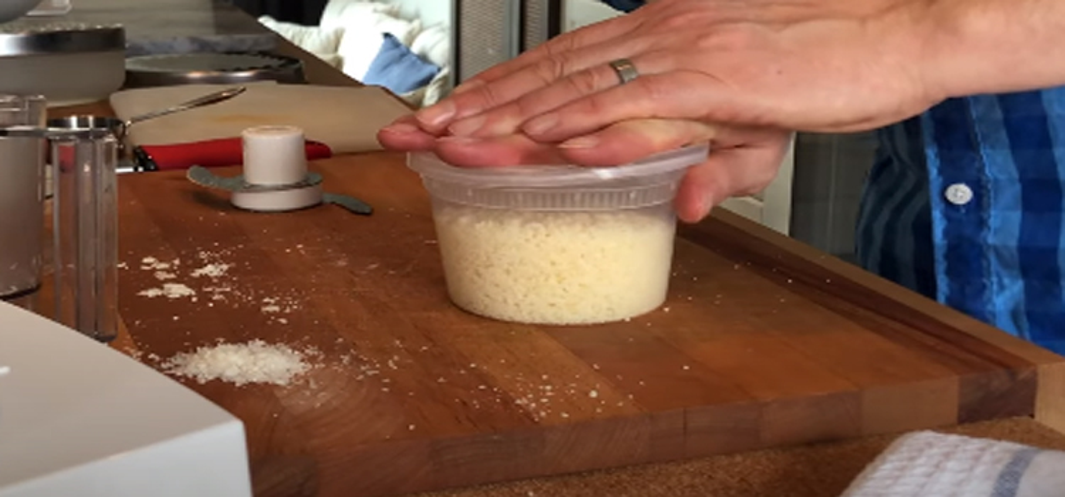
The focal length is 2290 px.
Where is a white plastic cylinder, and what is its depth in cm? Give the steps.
Location: (274, 155)
Edges: (243, 148), (306, 161)
Apparent size = sqrt((306 - 243)**2 + (161 - 148)**2) = 64 px
Physical size ~ 3.2 cm
Depth = focal length * physical size / apparent size = 2290 * 3.2 / 64 = 114.5 cm
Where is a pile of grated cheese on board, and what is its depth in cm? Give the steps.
Location: (240, 364)
Edges: (161, 365), (308, 364)
Apparent size = sqrt((308 - 161)**2 + (365 - 364)**2) = 147 px
Physical size ~ 5.8 cm
Depth = focal length * physical size / apparent size = 2290 * 5.8 / 147 = 90.4 cm
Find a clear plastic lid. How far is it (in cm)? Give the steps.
Location: (561, 172)
Edges: (413, 169), (703, 161)
Apparent size = sqrt((703 - 413)**2 + (169 - 161)**2) = 290 px
Physical size ~ 11.7 cm
Depth = focal length * physical size / apparent size = 2290 * 11.7 / 290 = 92.4 cm
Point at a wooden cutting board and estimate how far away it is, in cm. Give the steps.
Location: (264, 108)
Edges: (111, 105), (409, 111)
Apparent size = sqrt((409 - 111)**2 + (111 - 105)**2) = 298 px
Physical size ~ 18.8 cm
Depth = focal length * physical size / apparent size = 2290 * 18.8 / 298 = 144.5 cm
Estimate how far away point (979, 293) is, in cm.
113.4
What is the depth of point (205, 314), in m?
0.963
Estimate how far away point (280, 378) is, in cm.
88.0
